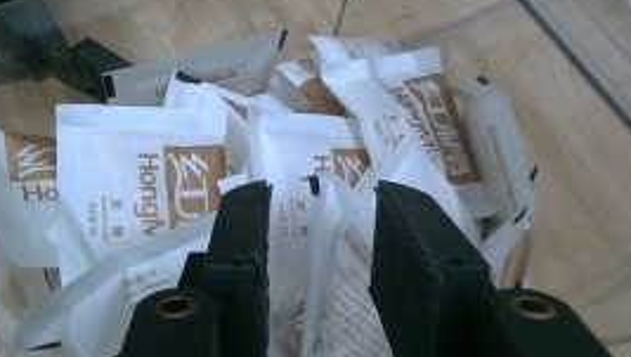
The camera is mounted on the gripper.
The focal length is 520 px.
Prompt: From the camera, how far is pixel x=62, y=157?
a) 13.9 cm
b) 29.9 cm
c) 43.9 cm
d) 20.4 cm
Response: a

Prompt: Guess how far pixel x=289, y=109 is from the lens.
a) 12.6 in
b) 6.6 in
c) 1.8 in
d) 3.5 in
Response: b

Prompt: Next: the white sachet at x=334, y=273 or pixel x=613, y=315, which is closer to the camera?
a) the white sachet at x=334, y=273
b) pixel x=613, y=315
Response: a

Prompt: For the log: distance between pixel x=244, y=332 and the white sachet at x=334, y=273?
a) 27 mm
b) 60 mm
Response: b

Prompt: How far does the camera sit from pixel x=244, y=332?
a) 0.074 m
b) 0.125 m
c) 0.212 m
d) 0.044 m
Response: a

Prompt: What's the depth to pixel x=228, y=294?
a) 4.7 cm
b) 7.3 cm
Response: b

